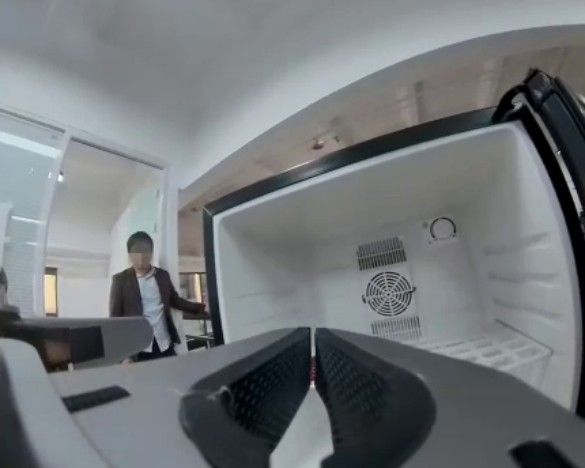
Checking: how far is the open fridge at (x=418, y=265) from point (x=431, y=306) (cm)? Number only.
7.5
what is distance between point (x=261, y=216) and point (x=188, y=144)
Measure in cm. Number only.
225.6
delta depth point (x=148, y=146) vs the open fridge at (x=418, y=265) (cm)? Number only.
136.6
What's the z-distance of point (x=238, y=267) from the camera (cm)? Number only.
28.0
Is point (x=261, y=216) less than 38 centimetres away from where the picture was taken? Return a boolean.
true
